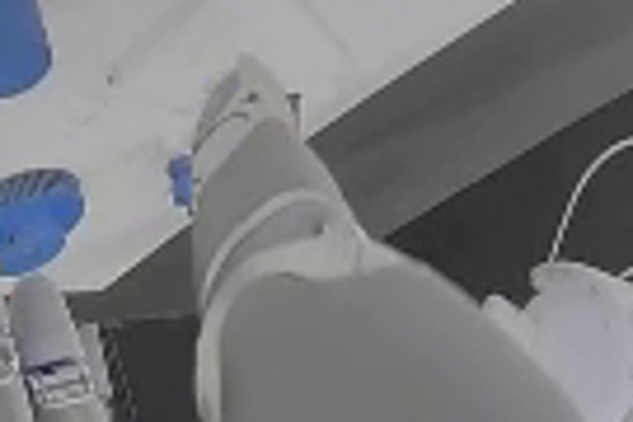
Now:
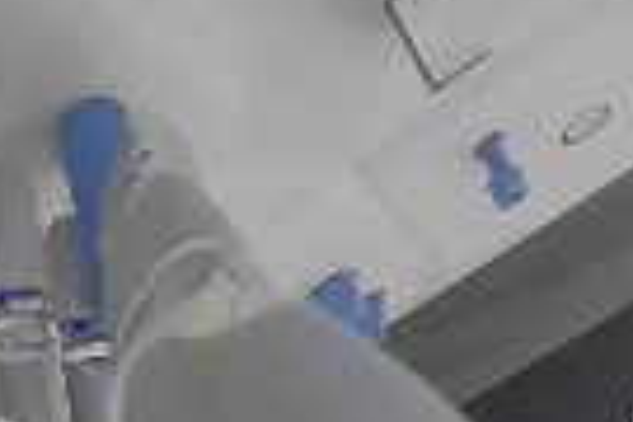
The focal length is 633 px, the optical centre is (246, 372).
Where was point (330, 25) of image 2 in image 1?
out of view
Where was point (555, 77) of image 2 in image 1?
out of view
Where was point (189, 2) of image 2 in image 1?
out of view
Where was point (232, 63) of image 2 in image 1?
out of view
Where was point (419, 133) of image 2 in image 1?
out of view
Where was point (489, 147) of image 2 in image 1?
out of view
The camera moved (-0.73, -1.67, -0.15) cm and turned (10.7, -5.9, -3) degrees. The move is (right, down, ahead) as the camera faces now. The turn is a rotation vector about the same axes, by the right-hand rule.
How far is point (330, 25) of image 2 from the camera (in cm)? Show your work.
In image 1: out of view, so can't triangulate
Estimated depth ~ 15.1 cm
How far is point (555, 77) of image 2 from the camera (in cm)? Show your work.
In image 1: out of view, so can't triangulate
Estimated depth ~ 19.6 cm
